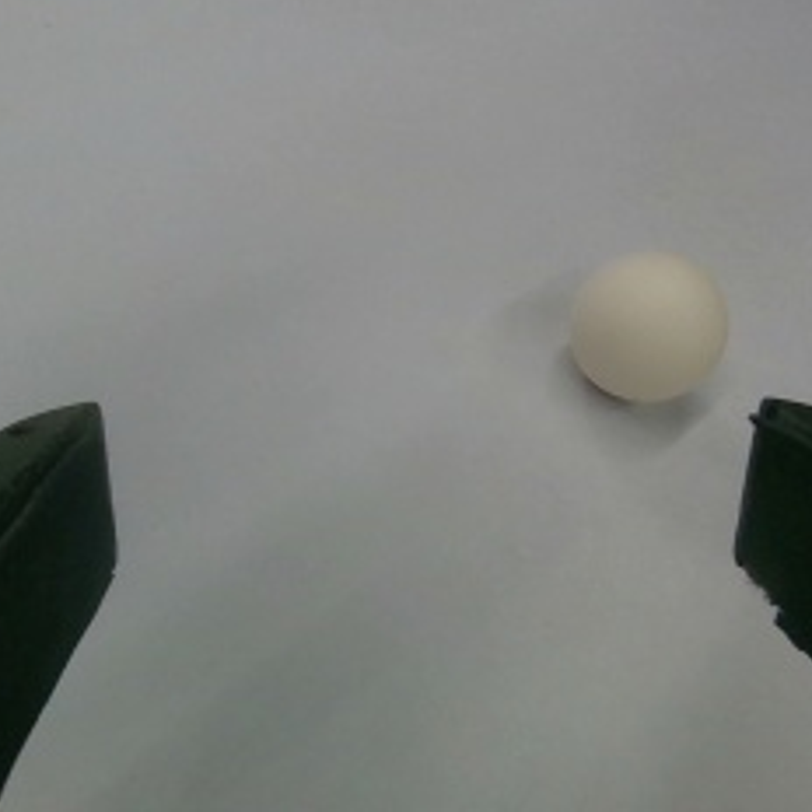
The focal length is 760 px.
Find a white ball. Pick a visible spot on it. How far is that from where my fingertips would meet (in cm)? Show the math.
Where the fingertips would meet: at (415, 442), depth ≈ 11.4 cm
White ball: at (652, 306), depth ≈ 18.8 cm
Forward = object depth − fingertip depth = 18.8 − 11.4 = 7.4 cm
Right of the fingertips ≈ 6.5 cm
Down from the fingertips ≈ -2.9 cm
Distance = √(forward² + right² + down²) = √(7.4² + 6.5² + (-2.9)²) = 10.3 cm
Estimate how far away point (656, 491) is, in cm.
19.6
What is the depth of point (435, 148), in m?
0.274
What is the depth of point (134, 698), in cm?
15.1
